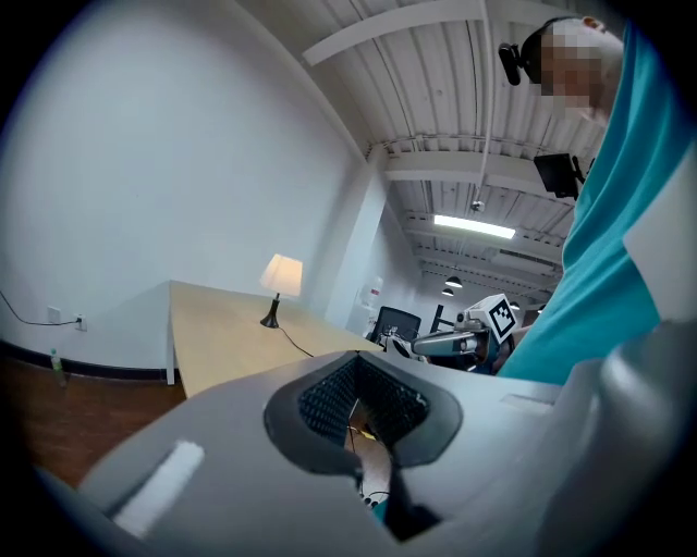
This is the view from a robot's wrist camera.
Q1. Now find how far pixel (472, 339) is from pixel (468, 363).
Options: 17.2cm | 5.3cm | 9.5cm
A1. 5.3cm

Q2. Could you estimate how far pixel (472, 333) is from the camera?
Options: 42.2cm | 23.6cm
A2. 23.6cm

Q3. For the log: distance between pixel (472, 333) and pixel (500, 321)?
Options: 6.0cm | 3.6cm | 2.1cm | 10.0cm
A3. 6.0cm

